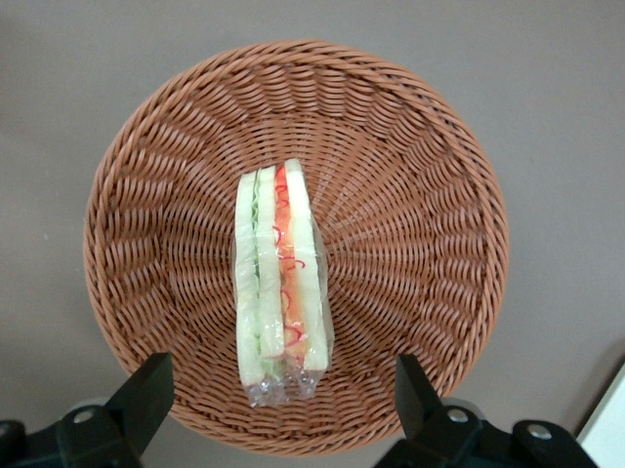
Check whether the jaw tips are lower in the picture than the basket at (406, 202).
Yes.

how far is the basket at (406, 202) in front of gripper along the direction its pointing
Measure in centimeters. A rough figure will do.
The basket at (406, 202): 14 centimeters.

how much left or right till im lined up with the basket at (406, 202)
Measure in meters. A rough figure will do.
From here, 0.08 meters right.

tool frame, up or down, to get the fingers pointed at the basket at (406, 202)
Move up.

